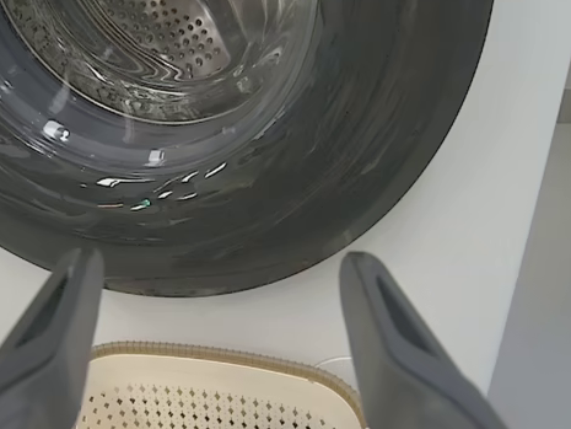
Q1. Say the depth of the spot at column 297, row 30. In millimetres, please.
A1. 389 mm, roughly.

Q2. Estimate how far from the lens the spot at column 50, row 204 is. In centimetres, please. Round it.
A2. The depth is 45 cm.

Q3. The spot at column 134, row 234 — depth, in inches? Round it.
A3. Its depth is about 18 in.

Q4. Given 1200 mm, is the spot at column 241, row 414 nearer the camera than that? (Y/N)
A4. Y

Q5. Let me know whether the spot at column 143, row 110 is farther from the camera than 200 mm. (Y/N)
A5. Y

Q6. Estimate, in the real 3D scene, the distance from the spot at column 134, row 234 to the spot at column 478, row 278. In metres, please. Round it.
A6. 0.25 m

